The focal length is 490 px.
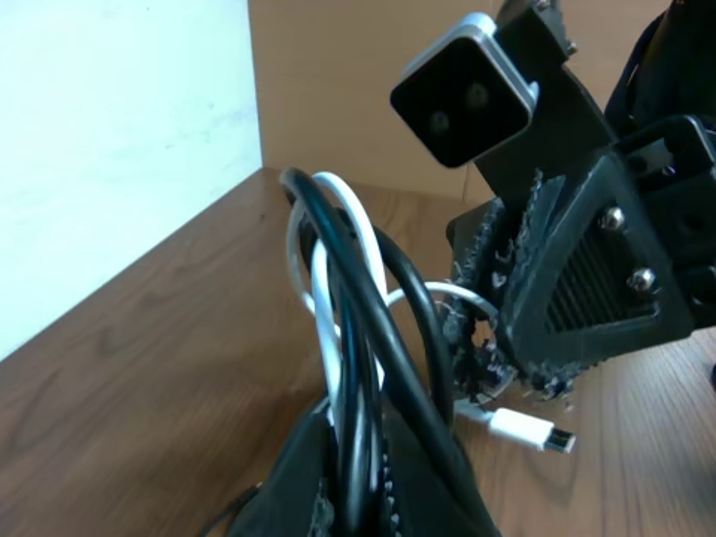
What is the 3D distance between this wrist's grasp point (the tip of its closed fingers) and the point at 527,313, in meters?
0.062

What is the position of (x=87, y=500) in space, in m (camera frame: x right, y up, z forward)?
(-0.217, -0.185, 0.383)

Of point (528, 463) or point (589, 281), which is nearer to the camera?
point (589, 281)

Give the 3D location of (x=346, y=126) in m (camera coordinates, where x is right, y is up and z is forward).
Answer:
(-0.021, 0.262, 0.891)

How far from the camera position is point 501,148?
0.613 feet

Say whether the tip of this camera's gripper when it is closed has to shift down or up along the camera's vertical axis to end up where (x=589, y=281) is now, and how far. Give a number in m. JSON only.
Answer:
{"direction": "up", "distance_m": 0.030}

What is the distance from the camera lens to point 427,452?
80mm

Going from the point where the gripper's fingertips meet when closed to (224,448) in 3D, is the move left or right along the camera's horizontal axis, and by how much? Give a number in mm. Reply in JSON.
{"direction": "left", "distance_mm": 118}

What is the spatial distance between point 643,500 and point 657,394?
5.62 inches

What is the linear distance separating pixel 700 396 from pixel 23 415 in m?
0.680

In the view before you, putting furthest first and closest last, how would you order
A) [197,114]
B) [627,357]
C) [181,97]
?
[197,114], [181,97], [627,357]

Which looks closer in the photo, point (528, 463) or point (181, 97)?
point (528, 463)

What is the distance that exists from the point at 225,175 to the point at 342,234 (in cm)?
83.3

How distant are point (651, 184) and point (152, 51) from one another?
0.662 m

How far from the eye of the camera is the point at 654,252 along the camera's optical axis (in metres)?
0.149

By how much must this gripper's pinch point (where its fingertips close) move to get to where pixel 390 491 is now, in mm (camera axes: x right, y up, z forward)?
(6, 2, -26)

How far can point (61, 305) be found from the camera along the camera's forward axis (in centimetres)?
57.4

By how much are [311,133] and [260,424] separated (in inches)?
24.26

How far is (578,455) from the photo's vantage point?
0.440 metres

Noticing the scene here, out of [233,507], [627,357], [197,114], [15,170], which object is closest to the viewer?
[233,507]

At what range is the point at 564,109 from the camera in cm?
17.3

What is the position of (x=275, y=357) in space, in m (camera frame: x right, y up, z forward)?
(-0.091, -0.097, 0.533)

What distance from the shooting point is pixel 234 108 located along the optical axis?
0.859 meters

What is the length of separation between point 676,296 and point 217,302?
53.8 cm

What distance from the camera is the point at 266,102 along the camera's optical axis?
91.7cm

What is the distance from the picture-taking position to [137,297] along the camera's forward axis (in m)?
0.612

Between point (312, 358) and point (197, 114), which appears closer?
point (312, 358)
